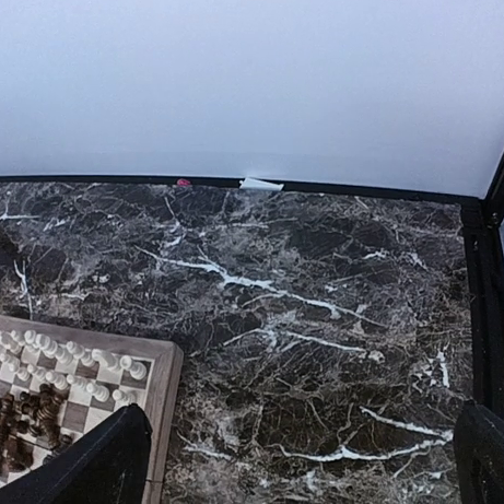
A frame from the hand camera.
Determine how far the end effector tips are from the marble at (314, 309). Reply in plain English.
The straight-line distance between the gripper tips and the marble at (314, 309) is 12.1 inches.
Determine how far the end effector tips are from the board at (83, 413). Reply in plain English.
The straight-line distance between the gripper tips and the board at (83, 413) is 13.2 inches.
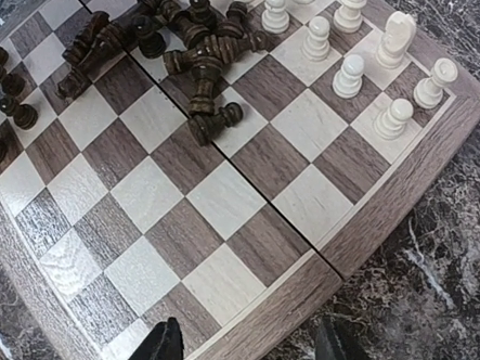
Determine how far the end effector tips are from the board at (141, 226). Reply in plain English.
The straight-line distance between the gripper tips and the board at (141, 226) is 4.2 inches.
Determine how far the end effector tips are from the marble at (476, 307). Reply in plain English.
The straight-line distance between the gripper tips and the marble at (476, 307) is 6.5 inches.
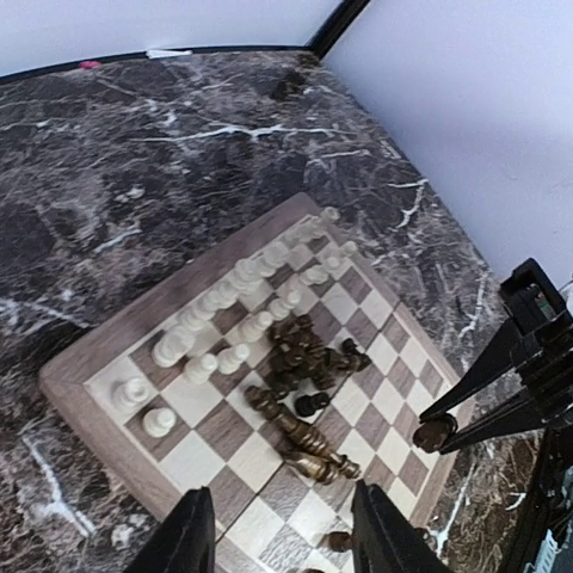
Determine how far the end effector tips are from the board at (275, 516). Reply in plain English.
The straight-line distance between the gripper tips and the board at (275, 516) is 6.6 inches.
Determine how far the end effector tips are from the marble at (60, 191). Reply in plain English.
The straight-line distance between the gripper tips and the marble at (60, 191) is 11.3 inches.
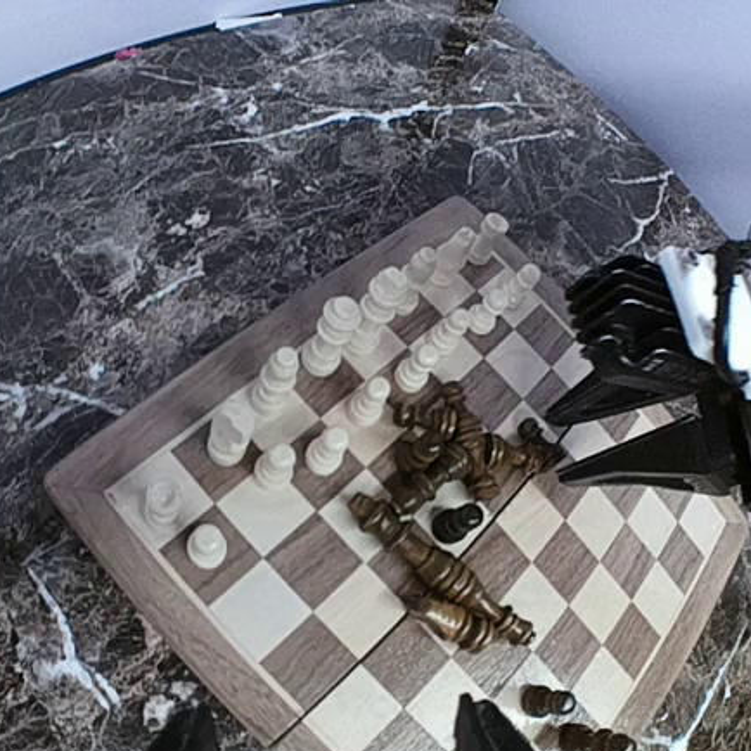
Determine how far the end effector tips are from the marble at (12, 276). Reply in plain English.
The straight-line distance between the gripper tips and the marble at (12, 276) is 11.2 inches.
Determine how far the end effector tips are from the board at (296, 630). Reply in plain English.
The straight-line distance between the gripper tips and the board at (296, 630) is 5.5 inches.
